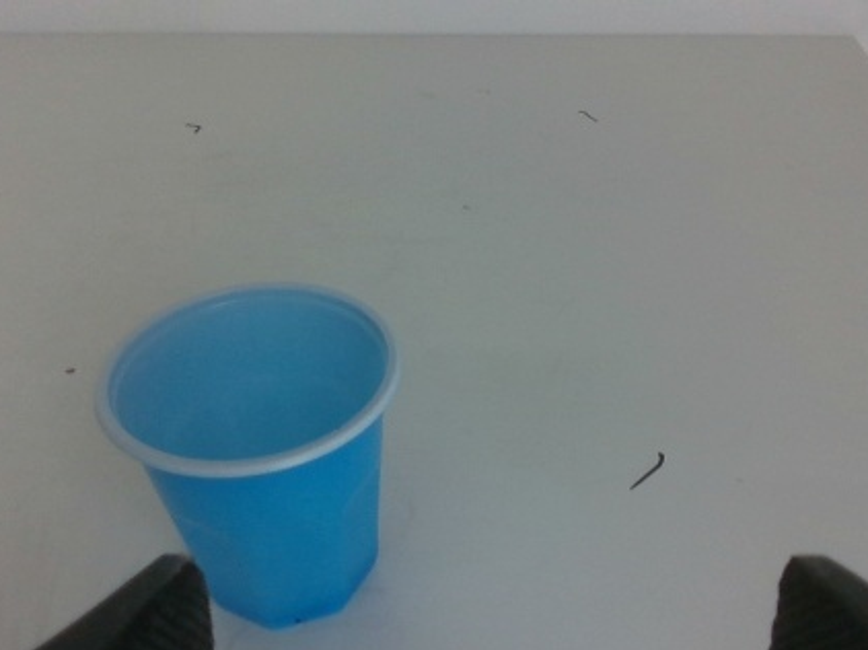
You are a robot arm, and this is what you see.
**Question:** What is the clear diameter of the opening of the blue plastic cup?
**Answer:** 6.4 centimetres

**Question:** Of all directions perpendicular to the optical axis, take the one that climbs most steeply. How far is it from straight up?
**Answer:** 37°

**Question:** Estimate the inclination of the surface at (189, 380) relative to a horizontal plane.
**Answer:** 82°

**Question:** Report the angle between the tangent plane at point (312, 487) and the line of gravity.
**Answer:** 9°

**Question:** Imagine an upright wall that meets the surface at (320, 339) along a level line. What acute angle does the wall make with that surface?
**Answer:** 16°

